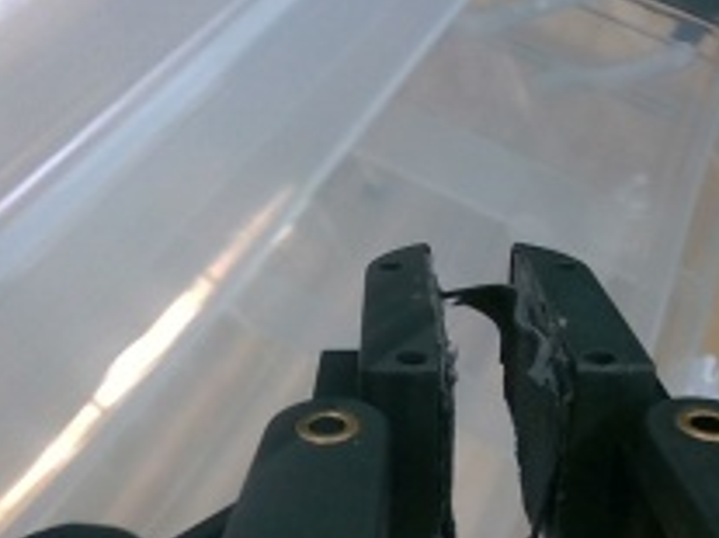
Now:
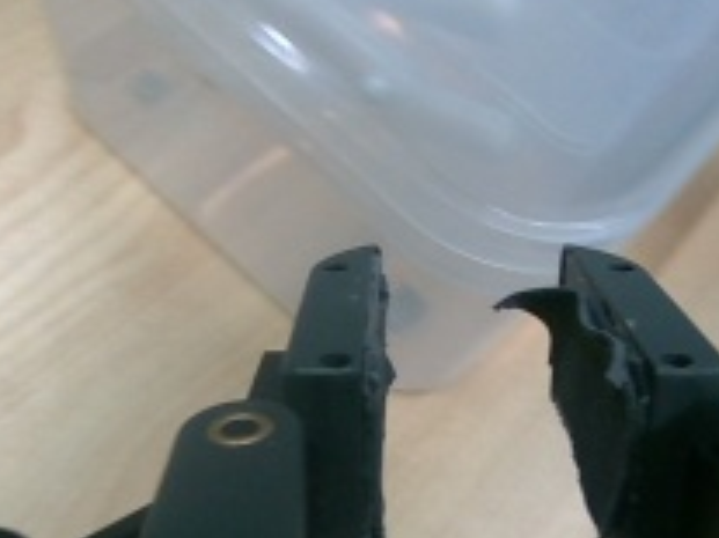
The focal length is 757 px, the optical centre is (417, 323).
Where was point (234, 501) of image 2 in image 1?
on the gripper
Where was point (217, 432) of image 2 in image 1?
on the gripper
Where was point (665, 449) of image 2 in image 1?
on the gripper
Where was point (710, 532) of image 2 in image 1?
on the gripper
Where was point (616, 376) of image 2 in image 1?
on the gripper
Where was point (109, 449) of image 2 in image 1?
out of view
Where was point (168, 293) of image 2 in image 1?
out of view
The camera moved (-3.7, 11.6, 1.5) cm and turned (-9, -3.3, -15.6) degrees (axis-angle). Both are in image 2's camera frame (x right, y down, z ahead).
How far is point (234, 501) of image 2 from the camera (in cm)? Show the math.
Same point in image 1: it moves with the camera, so can't triangulate
Depth by eye ≈ 6.5 cm
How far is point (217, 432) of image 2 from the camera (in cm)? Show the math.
Same point in image 1: it moves with the camera, so can't triangulate
Depth by eye ≈ 7.5 cm
